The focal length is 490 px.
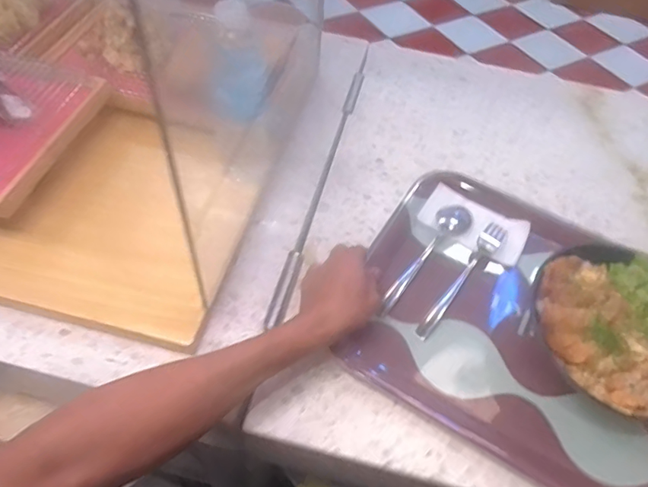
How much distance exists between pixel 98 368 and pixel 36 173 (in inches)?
9.45

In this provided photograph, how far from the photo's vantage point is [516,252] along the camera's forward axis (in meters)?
0.604

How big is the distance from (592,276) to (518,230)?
0.412ft

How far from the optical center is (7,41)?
0.740m

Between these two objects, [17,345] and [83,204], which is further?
[83,204]

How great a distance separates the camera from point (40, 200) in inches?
22.54

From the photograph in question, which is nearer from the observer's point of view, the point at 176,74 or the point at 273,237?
the point at 273,237

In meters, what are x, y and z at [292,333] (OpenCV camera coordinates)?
(-0.029, 0.082, 0.453)

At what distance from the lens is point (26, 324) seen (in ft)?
1.709

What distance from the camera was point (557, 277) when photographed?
50.5 cm

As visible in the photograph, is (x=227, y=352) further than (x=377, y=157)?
No

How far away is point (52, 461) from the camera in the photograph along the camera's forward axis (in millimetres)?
338

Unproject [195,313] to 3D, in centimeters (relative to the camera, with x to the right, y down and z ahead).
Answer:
(-13.4, 7.3, 51.8)

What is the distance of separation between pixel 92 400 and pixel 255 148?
0.412 metres

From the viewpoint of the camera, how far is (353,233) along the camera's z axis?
636 mm

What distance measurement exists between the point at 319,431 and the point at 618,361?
0.944ft

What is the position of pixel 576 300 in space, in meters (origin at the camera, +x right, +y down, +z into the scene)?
(0.250, 0.056, 0.491)

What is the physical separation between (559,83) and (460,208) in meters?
0.403

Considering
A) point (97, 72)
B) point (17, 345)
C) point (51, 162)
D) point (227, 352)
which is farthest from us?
point (97, 72)

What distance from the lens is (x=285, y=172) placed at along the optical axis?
2.236 ft

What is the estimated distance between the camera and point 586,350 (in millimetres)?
462

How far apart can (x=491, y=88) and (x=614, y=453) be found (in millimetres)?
587

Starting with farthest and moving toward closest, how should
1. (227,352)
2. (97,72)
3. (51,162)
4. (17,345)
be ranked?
1. (97,72)
2. (51,162)
3. (17,345)
4. (227,352)
